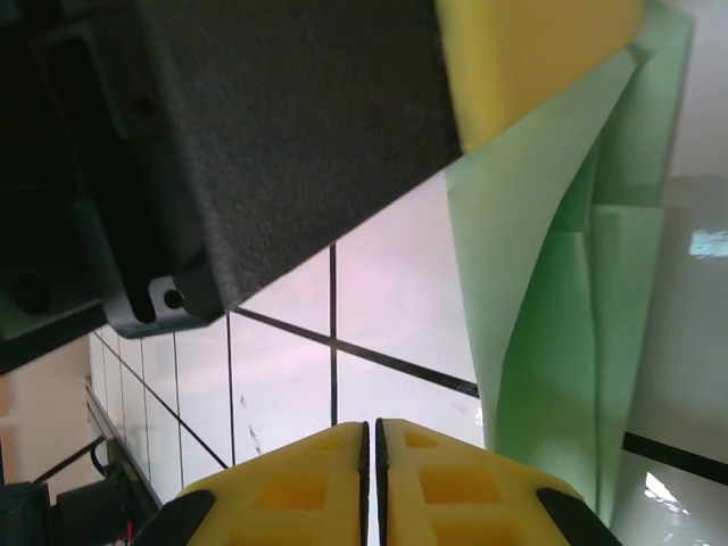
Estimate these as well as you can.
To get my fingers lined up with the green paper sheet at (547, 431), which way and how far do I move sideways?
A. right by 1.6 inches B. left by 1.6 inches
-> A. right by 1.6 inches
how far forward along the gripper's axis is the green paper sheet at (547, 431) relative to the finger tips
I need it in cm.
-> 1.1 centimeters
